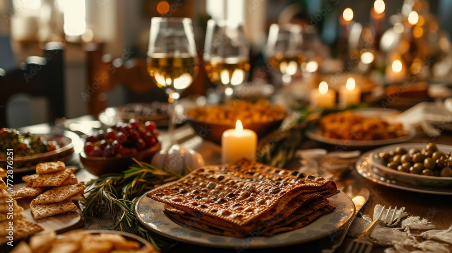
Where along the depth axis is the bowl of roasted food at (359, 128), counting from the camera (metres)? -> 1.246 meters.
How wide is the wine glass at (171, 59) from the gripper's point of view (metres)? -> 0.084 meters.
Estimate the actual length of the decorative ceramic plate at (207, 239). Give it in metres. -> 0.241 meters.
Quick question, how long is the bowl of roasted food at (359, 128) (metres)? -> 0.213 meters.
